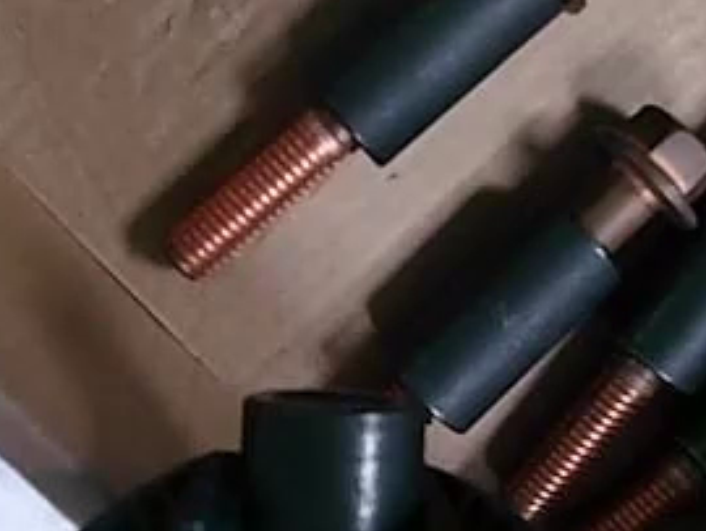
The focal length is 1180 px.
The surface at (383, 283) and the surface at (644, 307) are 38 mm apart.
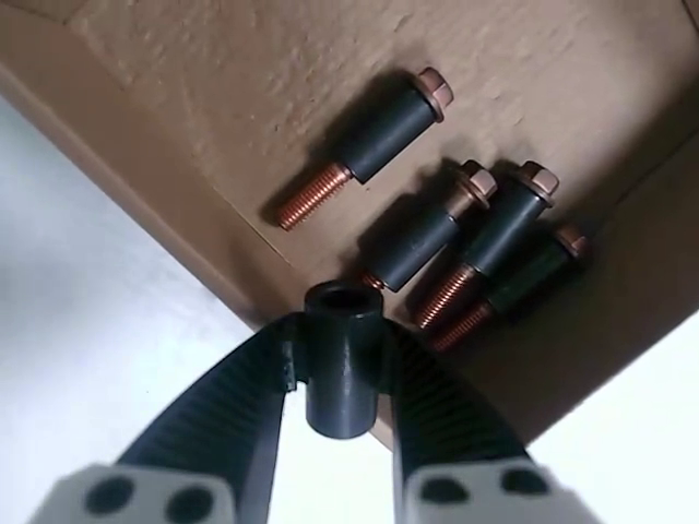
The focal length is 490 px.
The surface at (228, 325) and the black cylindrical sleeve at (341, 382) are 84 mm apart.
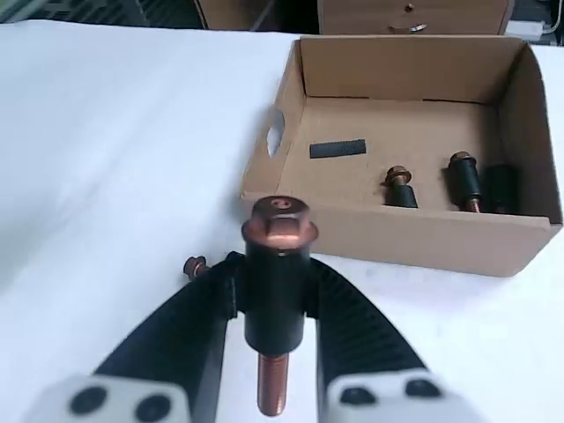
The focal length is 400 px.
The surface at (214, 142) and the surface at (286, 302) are 304 mm apart.
